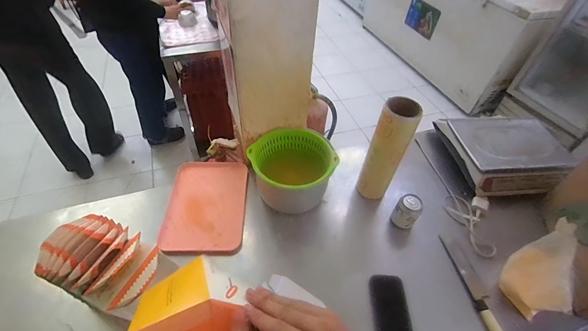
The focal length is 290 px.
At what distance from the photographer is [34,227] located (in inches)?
31.08

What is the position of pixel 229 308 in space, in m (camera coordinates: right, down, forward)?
(-0.073, 0.161, 0.324)

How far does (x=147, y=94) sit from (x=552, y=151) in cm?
217.4

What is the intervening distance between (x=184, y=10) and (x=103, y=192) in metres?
1.39

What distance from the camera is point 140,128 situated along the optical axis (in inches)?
84.31

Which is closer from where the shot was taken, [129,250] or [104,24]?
[129,250]

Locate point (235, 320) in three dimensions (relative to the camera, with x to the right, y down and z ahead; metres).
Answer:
(-0.064, 0.169, 0.313)

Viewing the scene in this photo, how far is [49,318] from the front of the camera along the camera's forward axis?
655 mm

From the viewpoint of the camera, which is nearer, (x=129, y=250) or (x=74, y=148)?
(x=129, y=250)

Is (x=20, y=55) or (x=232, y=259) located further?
(x=20, y=55)

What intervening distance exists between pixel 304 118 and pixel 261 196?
269 millimetres

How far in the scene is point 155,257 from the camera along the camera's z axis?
0.45 metres

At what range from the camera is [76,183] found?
2.03 meters

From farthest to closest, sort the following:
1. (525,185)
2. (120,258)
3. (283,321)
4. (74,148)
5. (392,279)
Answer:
1. (74,148)
2. (525,185)
3. (392,279)
4. (120,258)
5. (283,321)

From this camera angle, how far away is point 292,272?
776 mm

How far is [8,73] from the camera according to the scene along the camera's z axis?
1641 mm

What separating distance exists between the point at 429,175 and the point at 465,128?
0.682ft

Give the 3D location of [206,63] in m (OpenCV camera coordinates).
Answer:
(-0.537, -0.622, 1.773)

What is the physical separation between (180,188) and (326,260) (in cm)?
49.3

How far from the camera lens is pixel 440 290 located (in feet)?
2.42

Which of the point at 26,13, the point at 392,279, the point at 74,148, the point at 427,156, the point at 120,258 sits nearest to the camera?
the point at 120,258

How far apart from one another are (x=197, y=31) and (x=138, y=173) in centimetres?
119.2

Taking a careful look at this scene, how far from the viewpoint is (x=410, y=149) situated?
108.3 centimetres
